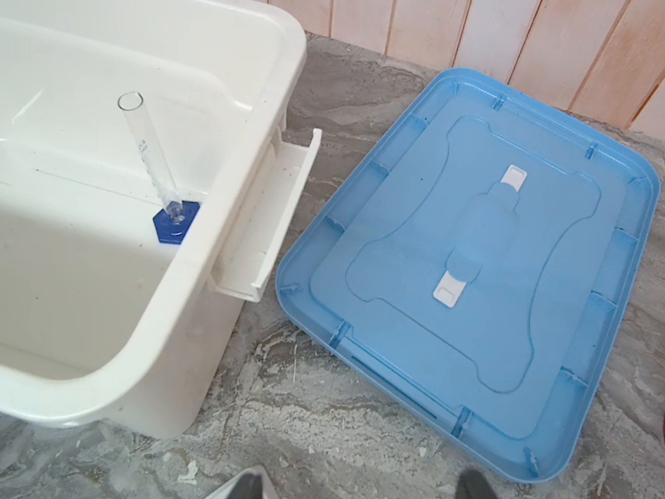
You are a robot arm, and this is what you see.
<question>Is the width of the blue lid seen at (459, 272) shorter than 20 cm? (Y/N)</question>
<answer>N</answer>
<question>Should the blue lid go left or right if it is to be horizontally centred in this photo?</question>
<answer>left</answer>
